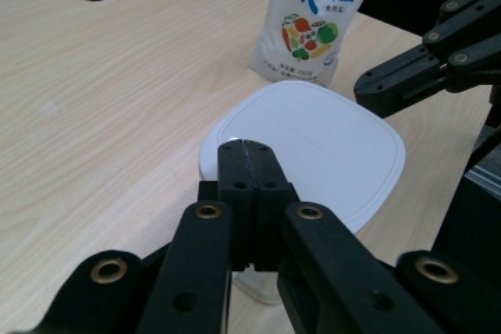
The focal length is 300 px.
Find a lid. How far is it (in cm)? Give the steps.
Location: (306, 149)
Edges: (223, 119), (397, 180)
Apparent size = √((397 − 223)² + (180 − 119)²) = 184 px
Actual size ≈ 6.9 cm
Distance from the camera = focal length × actual size / apparent size = 300 × 6.9 / 184 = 11.2 cm
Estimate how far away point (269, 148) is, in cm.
10.8
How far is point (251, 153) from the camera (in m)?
0.103
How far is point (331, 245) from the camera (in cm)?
6.2
